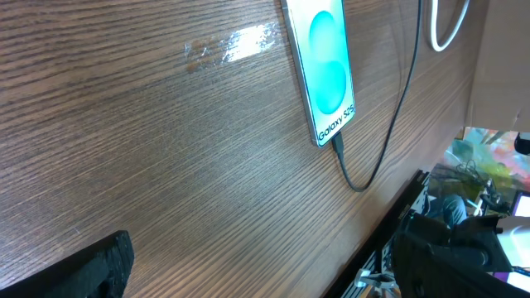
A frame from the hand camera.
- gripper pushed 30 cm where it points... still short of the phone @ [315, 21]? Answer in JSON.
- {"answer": false}
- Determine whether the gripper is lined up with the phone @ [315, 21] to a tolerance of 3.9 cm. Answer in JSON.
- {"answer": false}
